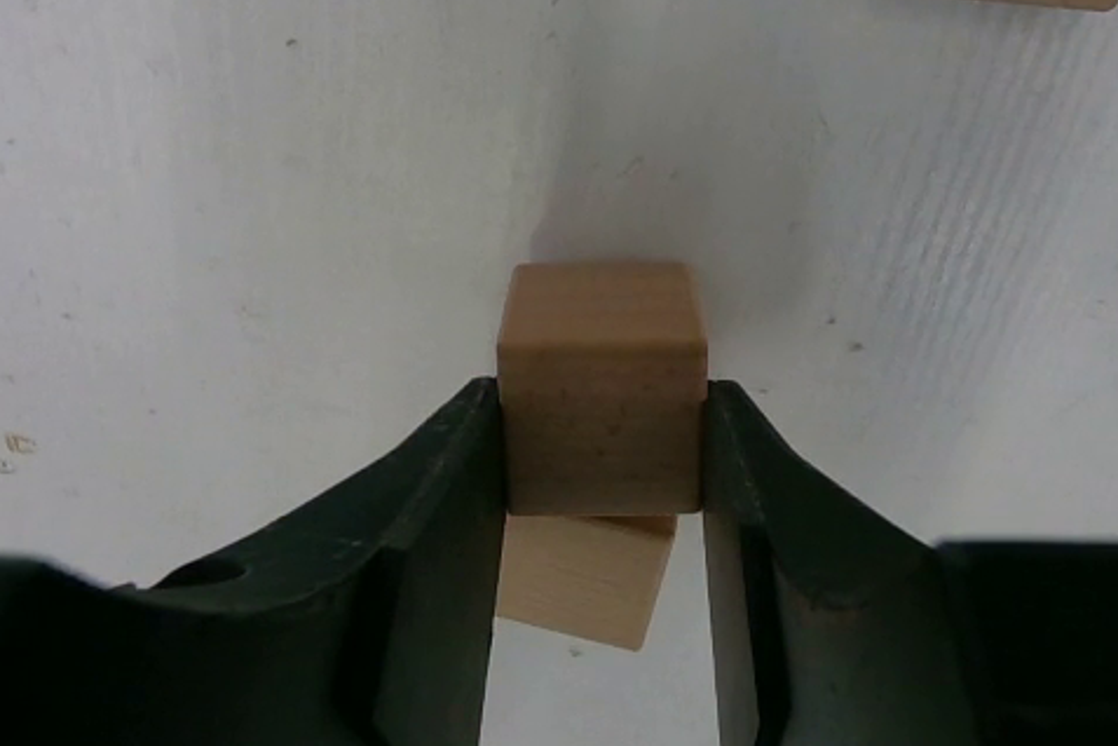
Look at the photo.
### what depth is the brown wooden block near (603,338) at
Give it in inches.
The brown wooden block near (603,338) lies at roughly 5.2 inches from the camera.

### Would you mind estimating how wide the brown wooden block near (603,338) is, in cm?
Width-wise, the brown wooden block near (603,338) comes in at 3.0 centimeters.

